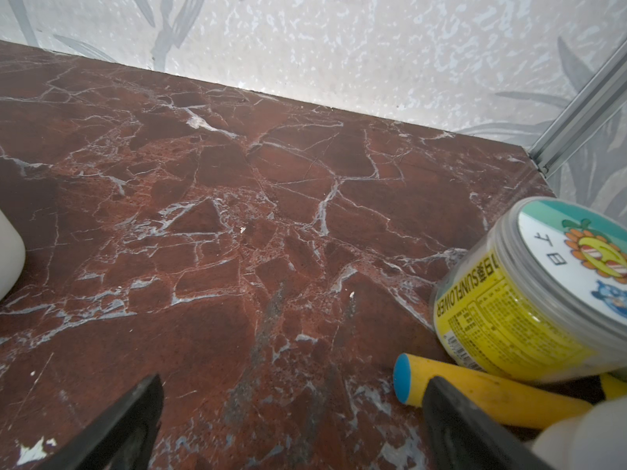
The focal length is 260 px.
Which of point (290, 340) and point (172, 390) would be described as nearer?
point (172, 390)

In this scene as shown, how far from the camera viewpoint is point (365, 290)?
0.211 m

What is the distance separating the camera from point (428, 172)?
326 mm

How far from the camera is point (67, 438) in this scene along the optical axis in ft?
0.399

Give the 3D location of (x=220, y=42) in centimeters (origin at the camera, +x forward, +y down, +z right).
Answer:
(37.3, -26.0, -13.6)

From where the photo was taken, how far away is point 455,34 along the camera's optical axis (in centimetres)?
36.0

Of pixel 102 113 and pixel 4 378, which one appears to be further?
pixel 102 113

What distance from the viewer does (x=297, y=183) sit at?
272 mm

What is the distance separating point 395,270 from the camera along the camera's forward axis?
229mm

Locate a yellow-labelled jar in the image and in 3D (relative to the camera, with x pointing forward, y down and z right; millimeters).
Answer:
(558,284), at (131, 21, 111)

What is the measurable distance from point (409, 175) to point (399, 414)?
0.234 meters

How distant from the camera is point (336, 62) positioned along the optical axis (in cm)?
38.5

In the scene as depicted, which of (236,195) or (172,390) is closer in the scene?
(172,390)

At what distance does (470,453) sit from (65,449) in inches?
4.10

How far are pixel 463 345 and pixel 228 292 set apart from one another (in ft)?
0.526

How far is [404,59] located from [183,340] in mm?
418

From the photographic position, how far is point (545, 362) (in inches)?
5.90

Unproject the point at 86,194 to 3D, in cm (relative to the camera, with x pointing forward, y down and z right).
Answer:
(21.3, -3.3, -19.9)
